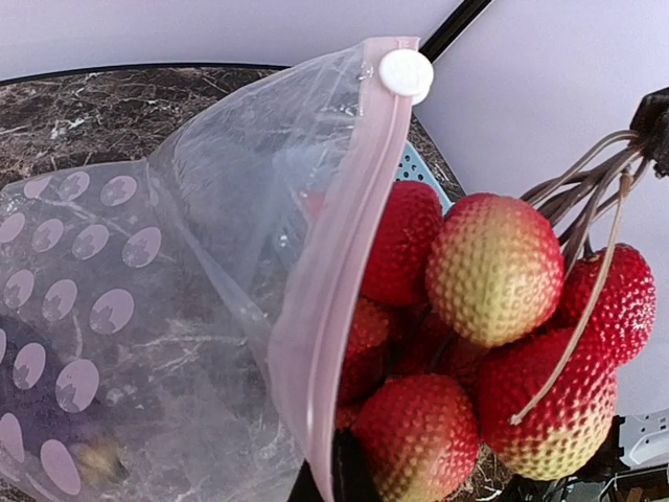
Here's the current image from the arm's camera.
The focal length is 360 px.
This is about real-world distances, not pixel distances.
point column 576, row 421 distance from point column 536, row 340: 0.9 in.
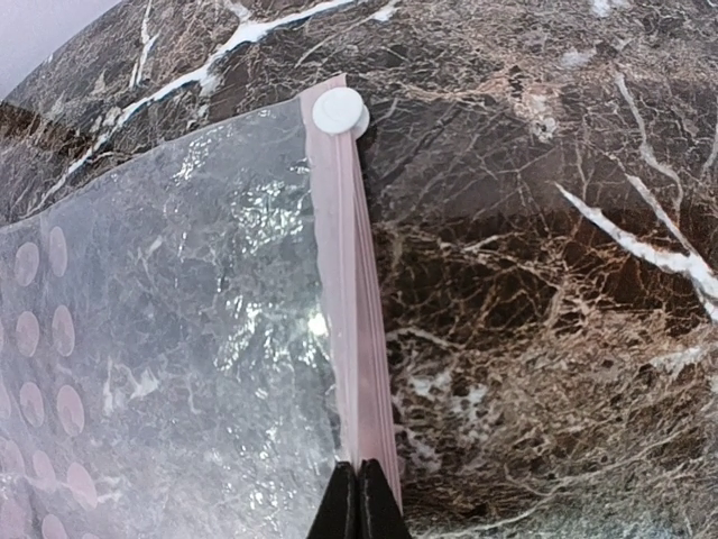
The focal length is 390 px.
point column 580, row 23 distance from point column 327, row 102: 3.6 in.
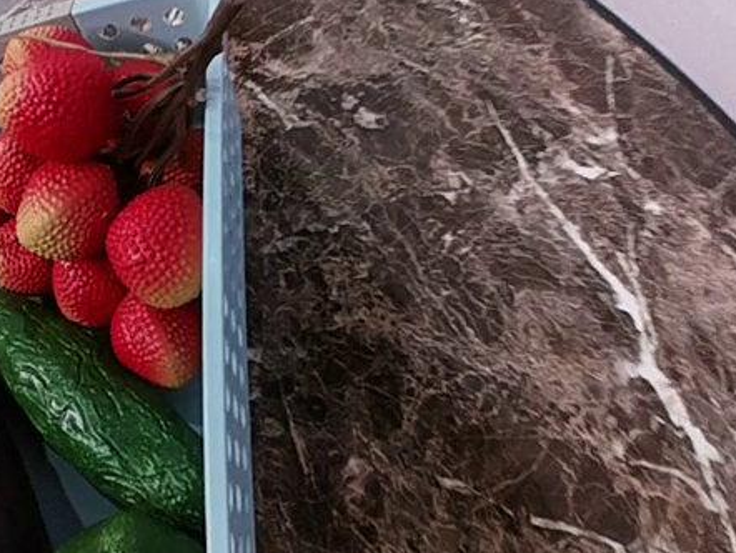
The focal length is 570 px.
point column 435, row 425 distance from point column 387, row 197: 4.0 in.
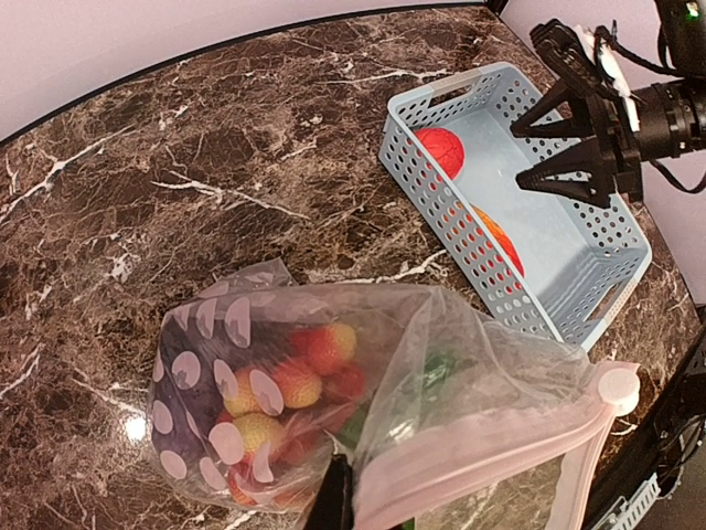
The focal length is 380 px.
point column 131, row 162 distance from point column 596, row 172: 16.9 in.
